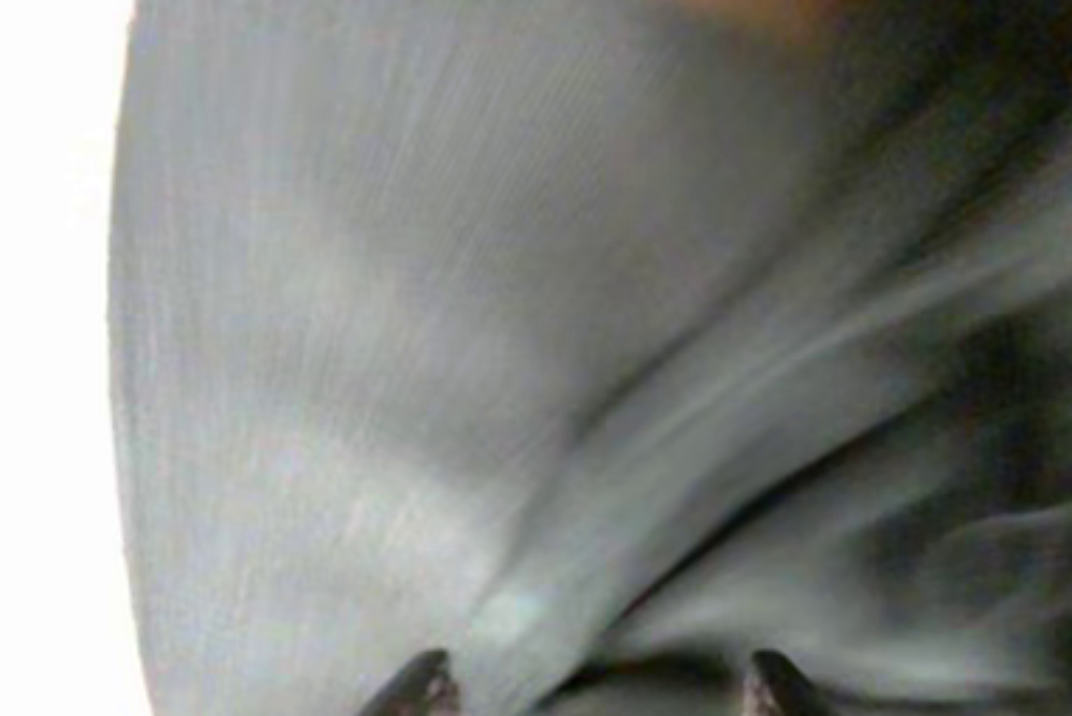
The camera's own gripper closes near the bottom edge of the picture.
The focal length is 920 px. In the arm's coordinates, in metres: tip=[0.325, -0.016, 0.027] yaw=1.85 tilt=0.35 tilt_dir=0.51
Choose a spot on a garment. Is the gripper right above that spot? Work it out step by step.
Garment: pixel (596, 324)
Going straight down, the gripper lands at: (579, 424)
Error right in the picture ≈ 0.002 m
Error up in the picture ≈ 0.018 m
Picture right, in the arm's axes = (cos(yaw), sin(yaw)) = (cos(1.85), sin(1.85)) = (-0.276, 0.961)
Picture up, in the arm's axes = (-sin(yaw), cos(yaw)) = (-0.961, -0.276)
Move = error right · picture right + error up · picture up = 0.002 · (-0.276, 0.961) + 0.018 · (-0.961, -0.276) = (-0.018, -0.003) m
New position = tip + move = (0.325, -0.016) + (-0.018, -0.003) = (0.307, -0.019) m
Length of the move = √((-0.018)² + (-0.003)²) = 0.018 m
Lined up (within 0.02 m)? 0.018 < 0.02, so yes
